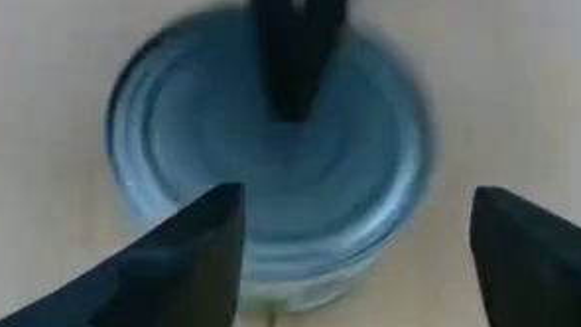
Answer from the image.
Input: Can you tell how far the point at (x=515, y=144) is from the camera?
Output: 20 cm
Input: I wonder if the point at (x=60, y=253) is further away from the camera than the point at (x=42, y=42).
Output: no
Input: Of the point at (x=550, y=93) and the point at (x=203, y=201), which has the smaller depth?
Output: the point at (x=203, y=201)
